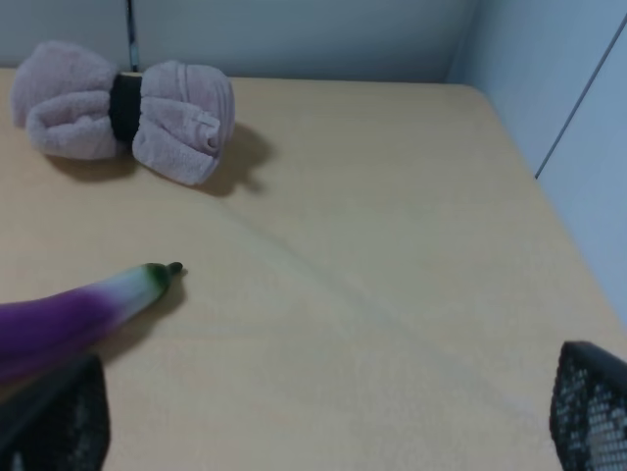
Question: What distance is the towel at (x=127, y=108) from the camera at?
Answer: 51.3cm

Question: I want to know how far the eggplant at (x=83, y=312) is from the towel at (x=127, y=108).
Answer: 20.1cm

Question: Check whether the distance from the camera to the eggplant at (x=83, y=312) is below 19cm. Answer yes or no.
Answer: No

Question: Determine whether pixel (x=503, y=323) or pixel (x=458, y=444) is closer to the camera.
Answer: Pixel (x=458, y=444)

